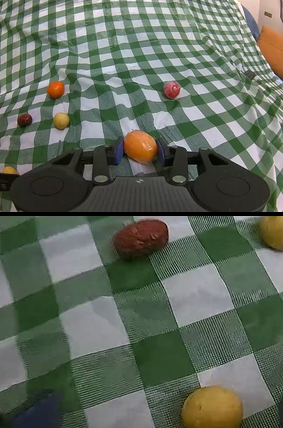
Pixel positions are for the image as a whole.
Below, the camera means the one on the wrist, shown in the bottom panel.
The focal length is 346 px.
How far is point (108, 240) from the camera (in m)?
0.20
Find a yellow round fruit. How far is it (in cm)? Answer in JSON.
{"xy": [213, 413], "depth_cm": 14.6}
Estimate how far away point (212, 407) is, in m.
0.15
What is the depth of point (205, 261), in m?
0.20
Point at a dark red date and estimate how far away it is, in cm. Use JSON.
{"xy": [141, 238], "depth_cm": 19.1}
